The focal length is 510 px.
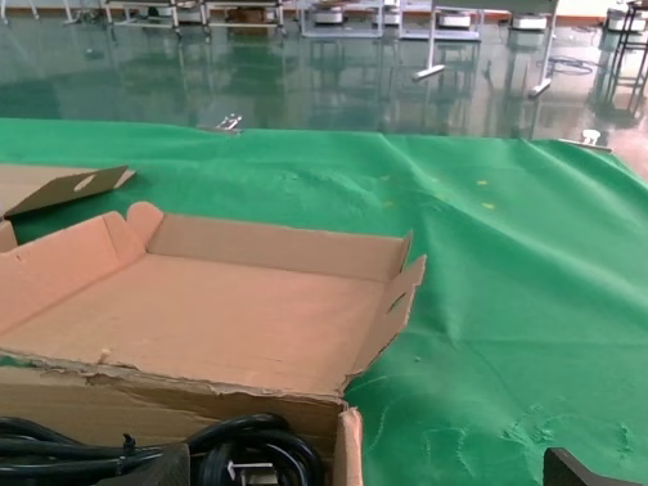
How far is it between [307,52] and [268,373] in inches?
171.16

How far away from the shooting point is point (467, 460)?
0.28 m

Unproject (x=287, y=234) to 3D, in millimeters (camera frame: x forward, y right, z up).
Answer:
(454, -32, 7)

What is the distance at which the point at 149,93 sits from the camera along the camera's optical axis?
352.4cm

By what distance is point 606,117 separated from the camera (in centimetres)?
283.6

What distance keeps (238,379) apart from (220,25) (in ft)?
17.75

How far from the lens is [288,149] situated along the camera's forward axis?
2.237 ft

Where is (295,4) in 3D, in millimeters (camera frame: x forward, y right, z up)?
(4913, -277, 2303)

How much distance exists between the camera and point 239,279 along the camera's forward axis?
0.42 metres

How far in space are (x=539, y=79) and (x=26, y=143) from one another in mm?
3493

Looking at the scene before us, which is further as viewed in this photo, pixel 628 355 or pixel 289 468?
pixel 628 355

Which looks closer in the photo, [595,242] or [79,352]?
[79,352]

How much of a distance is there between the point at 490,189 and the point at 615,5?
4.53 meters

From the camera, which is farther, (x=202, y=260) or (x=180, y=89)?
(x=180, y=89)

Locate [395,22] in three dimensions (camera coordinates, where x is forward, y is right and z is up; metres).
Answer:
(4.810, 0.683, 2.106)

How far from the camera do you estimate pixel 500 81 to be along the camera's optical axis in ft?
11.31

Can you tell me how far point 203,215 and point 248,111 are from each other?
2.78 metres

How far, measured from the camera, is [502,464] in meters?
0.27

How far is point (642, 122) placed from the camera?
276.1 cm

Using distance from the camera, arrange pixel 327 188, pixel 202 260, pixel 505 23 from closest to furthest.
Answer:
pixel 202 260 → pixel 327 188 → pixel 505 23

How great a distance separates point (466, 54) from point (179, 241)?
13.382 ft

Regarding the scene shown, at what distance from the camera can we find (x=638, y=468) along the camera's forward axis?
26.6 cm

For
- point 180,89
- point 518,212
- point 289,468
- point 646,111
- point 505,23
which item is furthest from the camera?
point 505,23
